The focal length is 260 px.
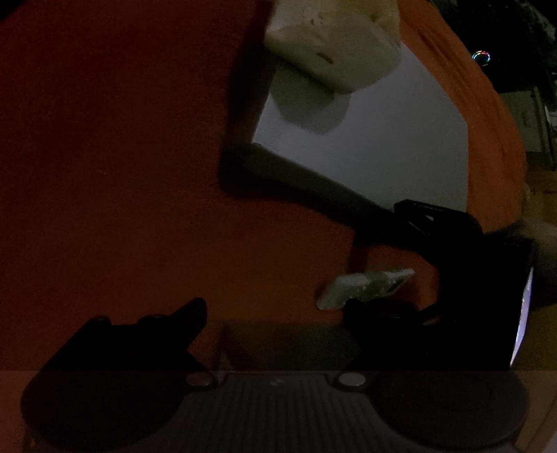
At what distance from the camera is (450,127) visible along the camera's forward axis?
0.284 metres

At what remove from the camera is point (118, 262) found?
0.519 ft

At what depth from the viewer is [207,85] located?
170 mm

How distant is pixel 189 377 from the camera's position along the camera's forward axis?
61mm

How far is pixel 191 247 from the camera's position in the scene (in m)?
0.181

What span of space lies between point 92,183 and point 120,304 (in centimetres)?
8.8

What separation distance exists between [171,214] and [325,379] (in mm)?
152

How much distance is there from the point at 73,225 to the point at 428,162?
1.118 ft

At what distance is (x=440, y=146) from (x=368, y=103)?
140 millimetres

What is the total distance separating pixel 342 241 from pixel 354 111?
0.120m

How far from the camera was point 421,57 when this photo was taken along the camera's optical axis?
0.957 ft

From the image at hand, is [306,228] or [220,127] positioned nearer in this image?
[220,127]

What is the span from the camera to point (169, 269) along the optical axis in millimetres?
175

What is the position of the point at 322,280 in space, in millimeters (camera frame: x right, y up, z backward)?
(39, -34, -237)

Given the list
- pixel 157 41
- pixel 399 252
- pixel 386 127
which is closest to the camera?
pixel 157 41

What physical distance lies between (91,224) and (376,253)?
265mm

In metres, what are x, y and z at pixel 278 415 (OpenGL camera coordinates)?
(0.000, -0.038, -0.049)

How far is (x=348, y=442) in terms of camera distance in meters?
0.040

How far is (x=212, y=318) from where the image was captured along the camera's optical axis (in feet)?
0.636

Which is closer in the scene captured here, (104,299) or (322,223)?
(104,299)

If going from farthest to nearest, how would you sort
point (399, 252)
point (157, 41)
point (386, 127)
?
point (399, 252) → point (386, 127) → point (157, 41)

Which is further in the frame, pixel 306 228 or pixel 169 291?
pixel 306 228

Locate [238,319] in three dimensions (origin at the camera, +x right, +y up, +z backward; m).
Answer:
(-0.033, -0.061, -0.204)
